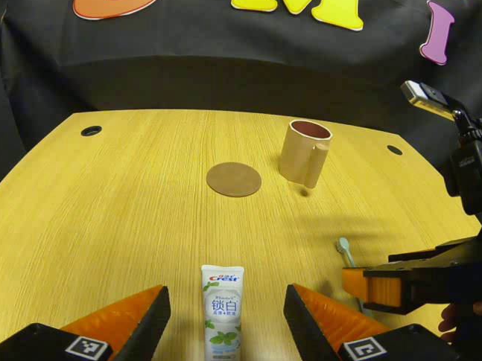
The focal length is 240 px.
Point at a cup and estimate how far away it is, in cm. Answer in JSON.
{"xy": [302, 158], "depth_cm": 33.9}
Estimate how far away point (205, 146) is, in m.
0.424
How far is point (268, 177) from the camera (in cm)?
37.3
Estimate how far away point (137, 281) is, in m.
0.220
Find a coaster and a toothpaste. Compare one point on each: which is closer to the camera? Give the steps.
Coaster: at (232, 179), depth: about 35.8 cm
Toothpaste: at (223, 285), depth: about 20.8 cm
Depths: 20.8 < 35.8
Closer: toothpaste
